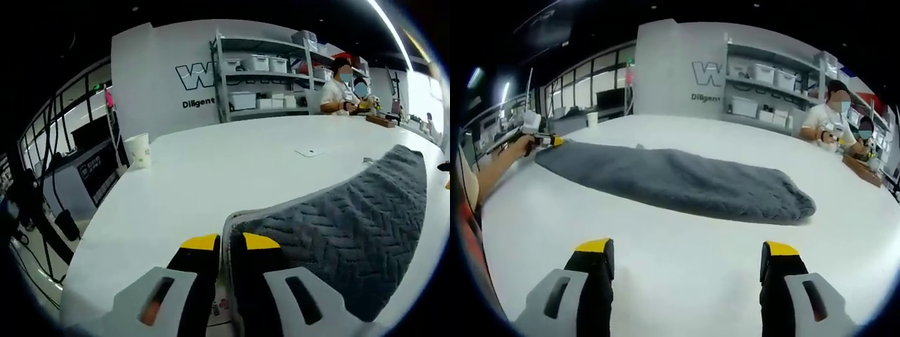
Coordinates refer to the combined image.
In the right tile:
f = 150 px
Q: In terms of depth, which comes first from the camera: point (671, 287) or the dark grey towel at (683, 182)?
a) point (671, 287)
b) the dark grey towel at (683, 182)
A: a
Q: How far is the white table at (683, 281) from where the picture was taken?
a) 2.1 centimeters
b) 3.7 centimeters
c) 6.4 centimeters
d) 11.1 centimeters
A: d
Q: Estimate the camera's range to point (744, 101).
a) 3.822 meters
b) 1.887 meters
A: b
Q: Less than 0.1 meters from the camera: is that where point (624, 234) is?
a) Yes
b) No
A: b
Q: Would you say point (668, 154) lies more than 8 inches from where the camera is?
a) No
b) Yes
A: b
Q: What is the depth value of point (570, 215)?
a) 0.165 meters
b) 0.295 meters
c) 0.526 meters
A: a
